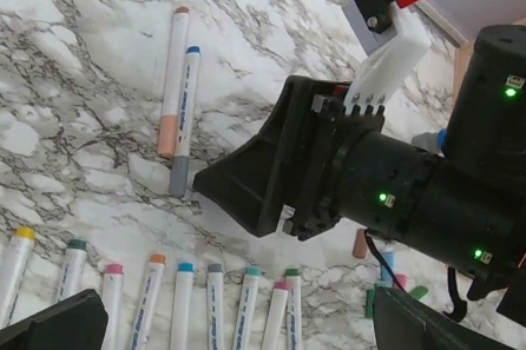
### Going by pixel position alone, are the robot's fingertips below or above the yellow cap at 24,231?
below

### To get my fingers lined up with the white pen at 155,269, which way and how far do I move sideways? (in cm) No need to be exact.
7 cm to the left

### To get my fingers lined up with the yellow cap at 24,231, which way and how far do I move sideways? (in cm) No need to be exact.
13 cm to the left

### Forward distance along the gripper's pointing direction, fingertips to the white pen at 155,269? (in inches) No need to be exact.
roughly 4 in

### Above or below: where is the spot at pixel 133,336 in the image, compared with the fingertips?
below

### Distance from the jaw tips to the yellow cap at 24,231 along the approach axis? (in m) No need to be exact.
roughly 0.10 m

